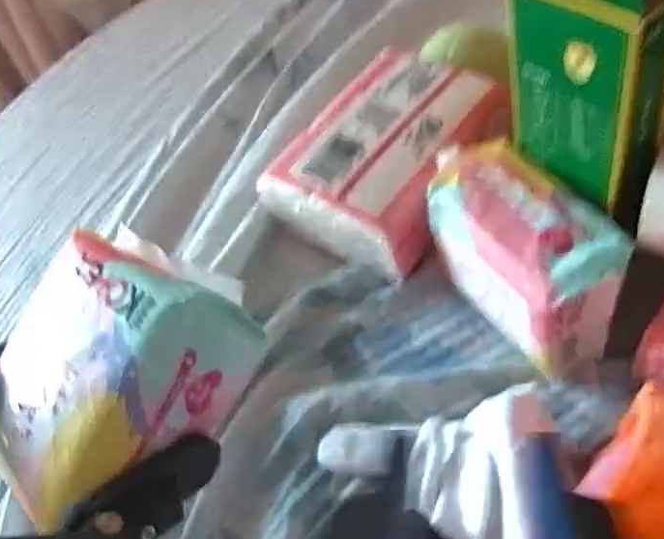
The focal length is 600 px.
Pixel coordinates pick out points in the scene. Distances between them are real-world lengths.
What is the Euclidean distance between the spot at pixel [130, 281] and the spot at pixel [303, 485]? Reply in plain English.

My estimate is 5.3 inches.

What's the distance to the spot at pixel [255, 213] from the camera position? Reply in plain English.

About 12.8 inches from the camera.

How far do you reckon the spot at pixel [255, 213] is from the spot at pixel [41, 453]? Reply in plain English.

It's about 8.1 inches.

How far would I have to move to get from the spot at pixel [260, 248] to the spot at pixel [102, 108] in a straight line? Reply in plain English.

It comes to 9.2 inches.

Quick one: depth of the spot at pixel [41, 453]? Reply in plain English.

It's 5.5 inches away.

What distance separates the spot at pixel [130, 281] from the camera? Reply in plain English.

Approximately 5.9 inches.

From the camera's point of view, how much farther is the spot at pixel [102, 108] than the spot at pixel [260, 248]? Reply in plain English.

5.2 inches farther.

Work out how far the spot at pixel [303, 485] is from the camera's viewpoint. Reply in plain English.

Approximately 9.6 inches.

